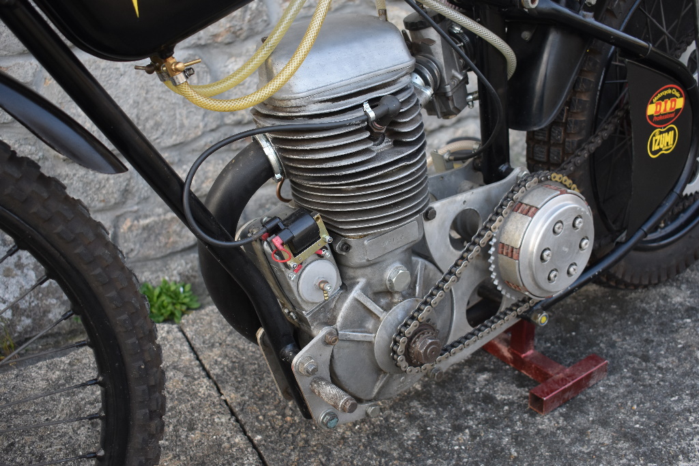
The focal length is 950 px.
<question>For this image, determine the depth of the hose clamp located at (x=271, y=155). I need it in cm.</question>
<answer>106.6</answer>
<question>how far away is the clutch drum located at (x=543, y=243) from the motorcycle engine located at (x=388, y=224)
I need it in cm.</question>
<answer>20.0</answer>
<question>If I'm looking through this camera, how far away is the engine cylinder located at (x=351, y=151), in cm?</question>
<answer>103.7</answer>
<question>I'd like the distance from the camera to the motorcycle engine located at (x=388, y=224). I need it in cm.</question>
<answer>110.3</answer>
